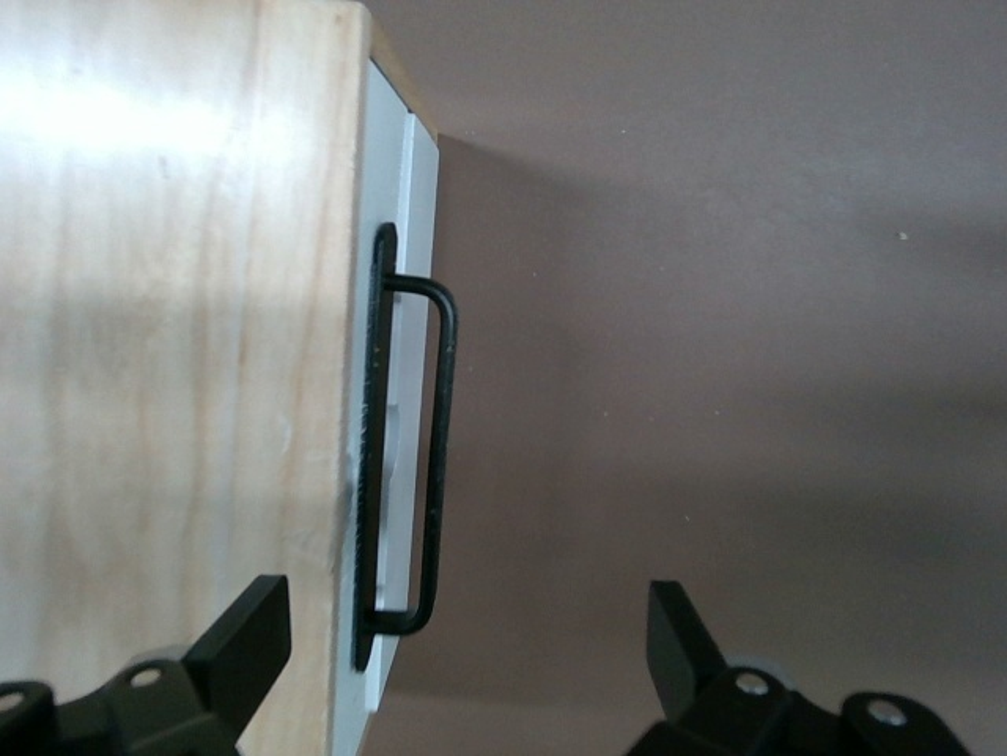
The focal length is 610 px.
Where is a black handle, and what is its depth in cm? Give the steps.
Position in the image: (372, 621)
Edge pixels: (396, 635), (415, 277)
Size in pixels = sqrt((415 - 396)**2 + (635 - 277)**2) = 359 px
Actual size ~ 15.1 cm
Depth = focal length * actual size / size in pixels = 610 * 15.1 / 359 = 25.7 cm
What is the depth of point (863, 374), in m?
0.421
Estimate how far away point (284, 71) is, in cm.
18.9
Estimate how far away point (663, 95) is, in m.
0.387
